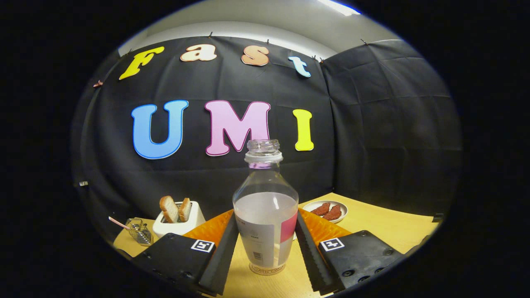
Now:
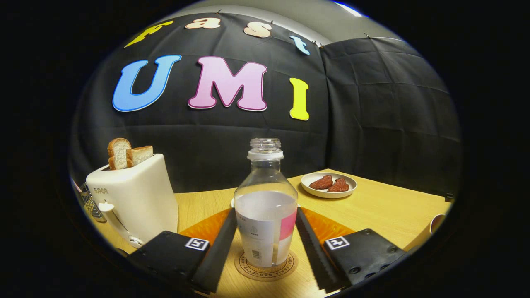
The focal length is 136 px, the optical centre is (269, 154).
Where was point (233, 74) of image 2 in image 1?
[240, 118]
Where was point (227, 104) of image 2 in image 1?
[238, 149]
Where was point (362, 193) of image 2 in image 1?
[355, 220]
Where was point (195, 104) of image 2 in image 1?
[211, 152]
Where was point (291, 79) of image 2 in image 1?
[294, 111]
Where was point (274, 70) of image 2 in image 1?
[277, 105]
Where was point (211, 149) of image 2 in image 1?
[229, 187]
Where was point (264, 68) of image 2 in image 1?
[267, 106]
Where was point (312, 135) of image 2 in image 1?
[318, 163]
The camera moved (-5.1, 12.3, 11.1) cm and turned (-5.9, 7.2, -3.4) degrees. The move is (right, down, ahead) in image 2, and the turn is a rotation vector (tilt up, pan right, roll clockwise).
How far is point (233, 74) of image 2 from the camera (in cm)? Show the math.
Match in image 1: (240, 118)
Lens distortion: too large to triangulate
Depth: about 48.0 cm
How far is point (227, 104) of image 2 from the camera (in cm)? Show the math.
Match in image 1: (238, 149)
Lens distortion: too large to triangulate
Depth: about 48.6 cm
